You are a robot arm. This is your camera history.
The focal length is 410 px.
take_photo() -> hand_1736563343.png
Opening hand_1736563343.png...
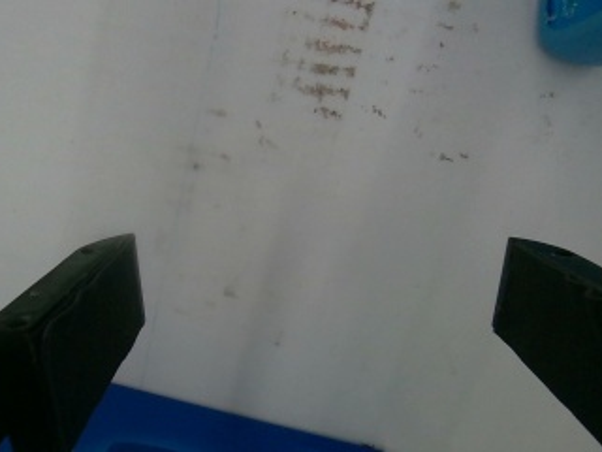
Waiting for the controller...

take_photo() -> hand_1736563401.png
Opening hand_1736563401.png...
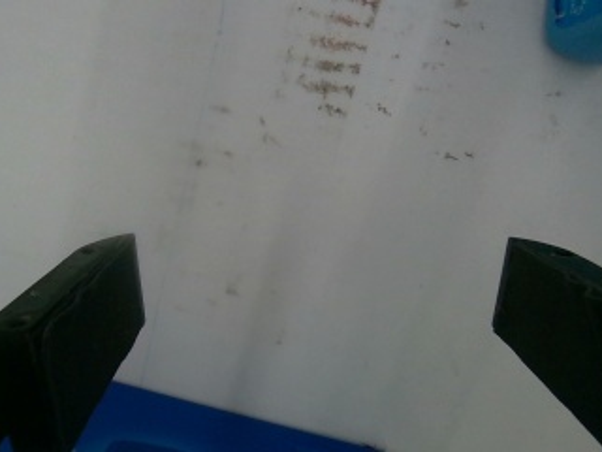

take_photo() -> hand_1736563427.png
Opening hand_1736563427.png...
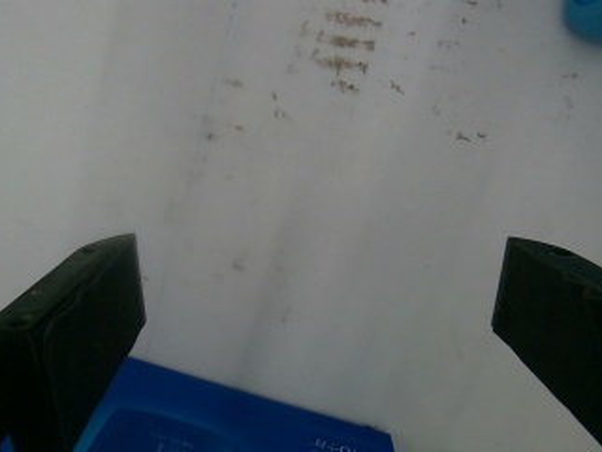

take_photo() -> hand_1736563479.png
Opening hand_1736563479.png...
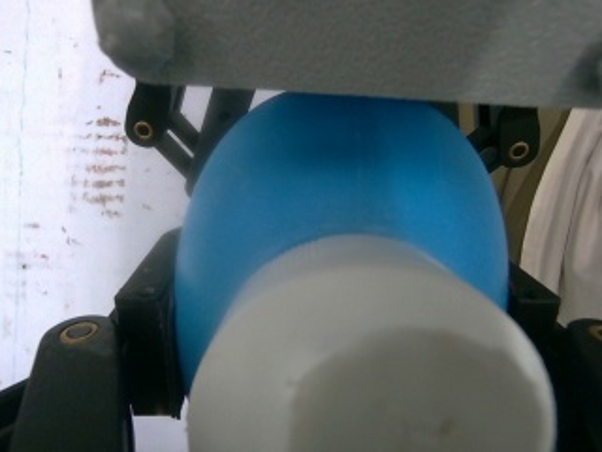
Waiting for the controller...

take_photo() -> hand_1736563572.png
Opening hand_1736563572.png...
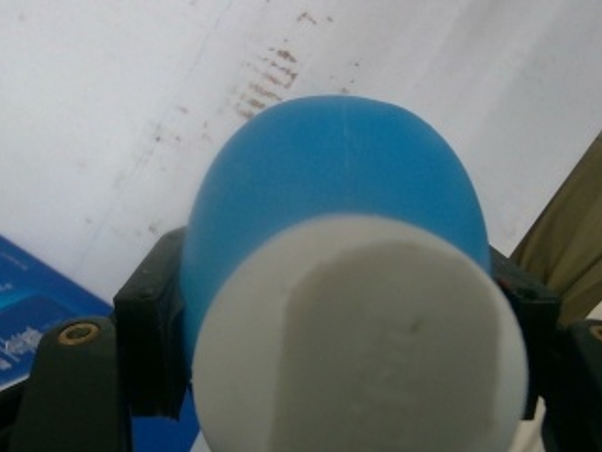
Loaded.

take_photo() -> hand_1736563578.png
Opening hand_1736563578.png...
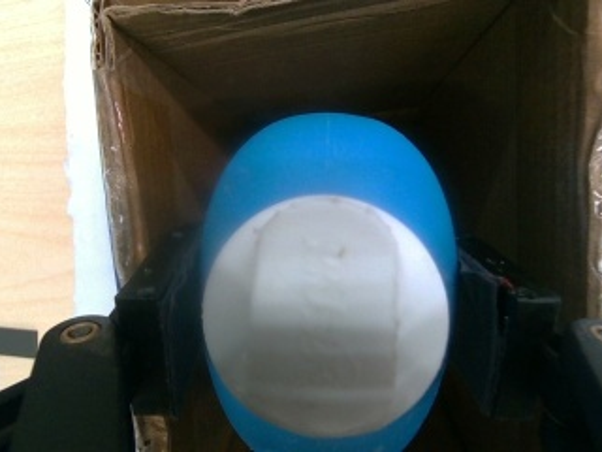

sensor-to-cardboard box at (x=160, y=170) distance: 0.108 meters
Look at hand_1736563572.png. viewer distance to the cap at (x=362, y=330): 0.058 meters
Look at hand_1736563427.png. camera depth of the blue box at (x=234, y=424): 0.228 meters
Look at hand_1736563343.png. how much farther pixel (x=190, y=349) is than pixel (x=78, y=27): 0.035 meters
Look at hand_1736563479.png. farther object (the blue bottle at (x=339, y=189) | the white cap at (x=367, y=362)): the blue bottle
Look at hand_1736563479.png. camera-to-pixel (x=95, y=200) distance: 0.293 meters
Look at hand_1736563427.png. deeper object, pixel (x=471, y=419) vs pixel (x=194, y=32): pixel (x=471, y=419)
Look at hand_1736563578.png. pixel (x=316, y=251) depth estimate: 0.065 meters
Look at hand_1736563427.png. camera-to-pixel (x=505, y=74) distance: 0.216 meters
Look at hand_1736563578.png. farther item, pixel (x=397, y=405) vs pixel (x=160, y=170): pixel (x=160, y=170)
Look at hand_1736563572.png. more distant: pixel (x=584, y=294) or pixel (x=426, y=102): pixel (x=584, y=294)
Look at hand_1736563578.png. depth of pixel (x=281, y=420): 0.064 meters
